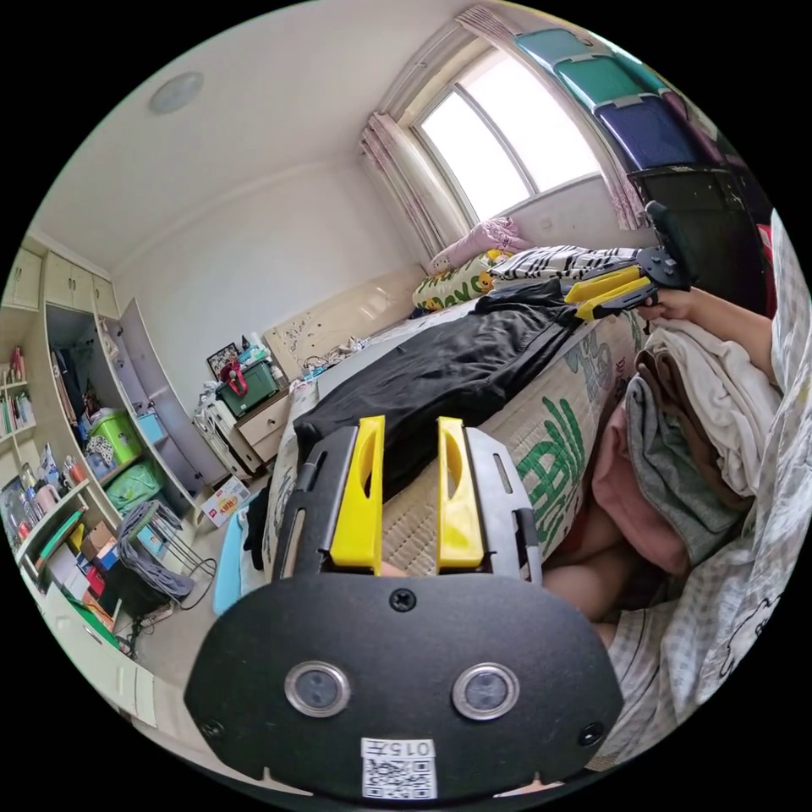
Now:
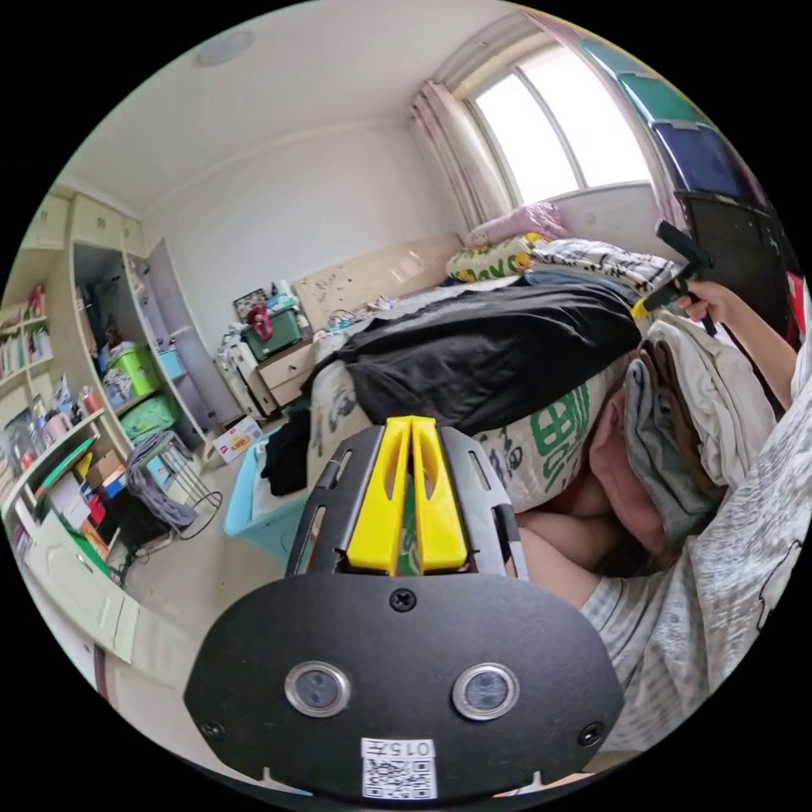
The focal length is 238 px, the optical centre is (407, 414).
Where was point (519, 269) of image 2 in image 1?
[484, 289]
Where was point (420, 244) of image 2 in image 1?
[384, 280]
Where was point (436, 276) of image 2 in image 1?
[403, 309]
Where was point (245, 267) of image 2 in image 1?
[214, 323]
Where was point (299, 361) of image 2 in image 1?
[277, 414]
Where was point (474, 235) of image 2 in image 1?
[436, 262]
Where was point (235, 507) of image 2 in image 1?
[228, 586]
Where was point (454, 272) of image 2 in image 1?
[421, 302]
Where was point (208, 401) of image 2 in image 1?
[193, 462]
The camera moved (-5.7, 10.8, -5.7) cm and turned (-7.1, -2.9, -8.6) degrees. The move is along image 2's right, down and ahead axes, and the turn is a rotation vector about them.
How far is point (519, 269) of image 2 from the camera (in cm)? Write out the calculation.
In image 1: (484, 289)
Lens distortion: too large to triangulate
Depth by eye ≈ 207.4 cm
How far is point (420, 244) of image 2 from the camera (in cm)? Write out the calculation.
In image 1: (384, 280)
Lens distortion: too large to triangulate
Depth by eye ≈ 342.9 cm
